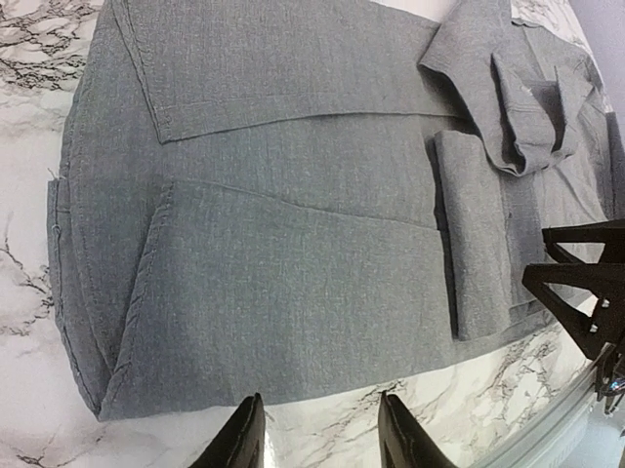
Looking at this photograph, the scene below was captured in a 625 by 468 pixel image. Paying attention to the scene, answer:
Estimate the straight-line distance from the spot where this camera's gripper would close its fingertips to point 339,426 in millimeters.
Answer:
88

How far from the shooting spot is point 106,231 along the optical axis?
0.413 feet

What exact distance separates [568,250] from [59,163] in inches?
15.15

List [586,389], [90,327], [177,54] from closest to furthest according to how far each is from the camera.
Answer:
[90,327] < [177,54] < [586,389]

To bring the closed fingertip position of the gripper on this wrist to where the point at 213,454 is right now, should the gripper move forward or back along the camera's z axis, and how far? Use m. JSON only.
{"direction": "back", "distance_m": 0.033}

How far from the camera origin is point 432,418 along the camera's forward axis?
0.189 meters

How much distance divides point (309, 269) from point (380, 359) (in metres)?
0.066

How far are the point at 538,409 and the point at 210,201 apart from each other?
0.336 meters

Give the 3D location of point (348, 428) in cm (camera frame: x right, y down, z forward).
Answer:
(1.7, 10.7, 16.6)

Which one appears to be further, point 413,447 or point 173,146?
point 173,146

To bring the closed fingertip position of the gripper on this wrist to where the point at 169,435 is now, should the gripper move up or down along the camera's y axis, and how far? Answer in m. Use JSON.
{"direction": "down", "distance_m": 0.042}

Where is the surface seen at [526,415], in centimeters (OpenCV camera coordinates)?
(19.4, 16.4, 23.5)

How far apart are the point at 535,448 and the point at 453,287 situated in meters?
0.243

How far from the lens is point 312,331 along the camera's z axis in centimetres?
15.9

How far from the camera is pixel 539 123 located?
0.689ft

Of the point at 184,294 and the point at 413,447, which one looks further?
the point at 184,294

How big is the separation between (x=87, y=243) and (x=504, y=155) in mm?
261

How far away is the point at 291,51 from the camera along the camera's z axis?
0.540 ft

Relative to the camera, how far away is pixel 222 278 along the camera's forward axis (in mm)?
144

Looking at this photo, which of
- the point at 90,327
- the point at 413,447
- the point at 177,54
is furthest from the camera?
the point at 177,54

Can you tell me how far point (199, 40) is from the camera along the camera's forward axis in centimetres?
14.6

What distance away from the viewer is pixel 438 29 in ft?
0.675

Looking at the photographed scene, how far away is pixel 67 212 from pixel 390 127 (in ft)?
0.588

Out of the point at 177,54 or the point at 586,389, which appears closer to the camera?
the point at 177,54

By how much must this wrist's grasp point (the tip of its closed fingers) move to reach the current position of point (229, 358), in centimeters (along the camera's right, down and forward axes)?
(-4.2, 0.2, 5.0)

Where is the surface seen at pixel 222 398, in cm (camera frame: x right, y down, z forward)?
(-4.6, 7.5, 14.0)

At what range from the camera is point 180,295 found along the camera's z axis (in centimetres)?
13.7
